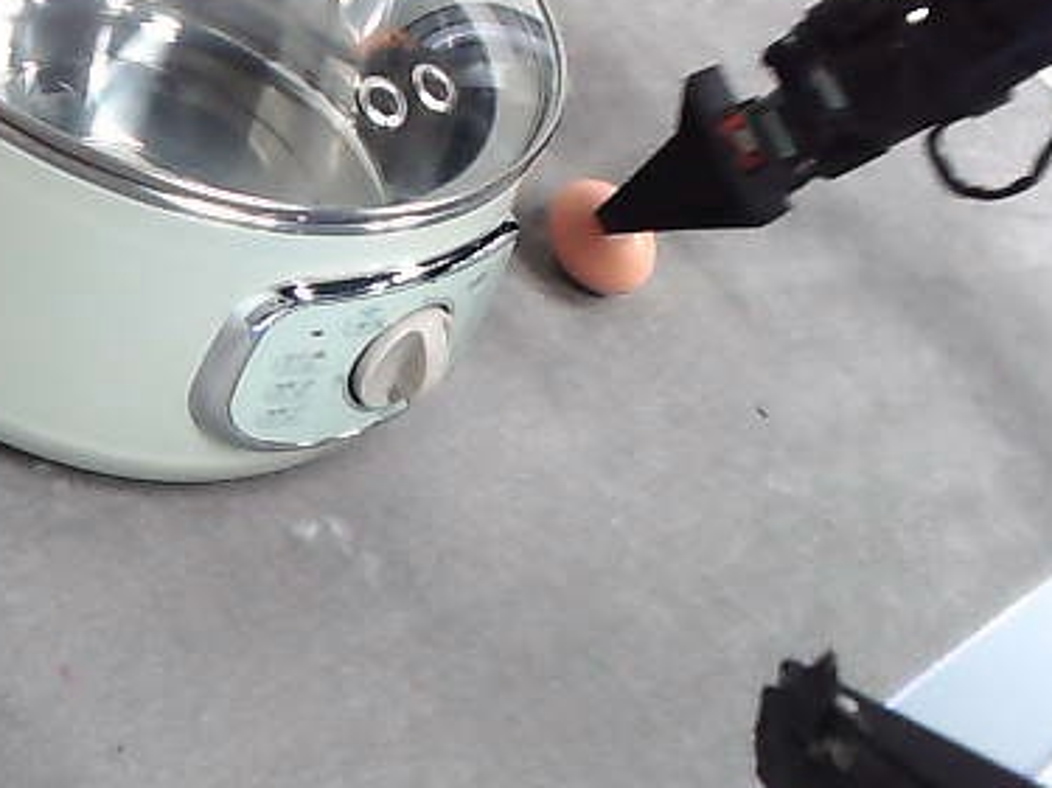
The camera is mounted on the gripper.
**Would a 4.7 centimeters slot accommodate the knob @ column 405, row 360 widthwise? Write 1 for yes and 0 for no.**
1

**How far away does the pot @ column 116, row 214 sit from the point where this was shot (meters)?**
0.328 meters

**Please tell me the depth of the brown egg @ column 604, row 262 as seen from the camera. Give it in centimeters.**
57.6 centimeters

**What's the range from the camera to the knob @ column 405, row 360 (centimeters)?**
39.5 centimeters

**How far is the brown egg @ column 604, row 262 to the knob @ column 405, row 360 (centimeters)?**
21.4 centimeters

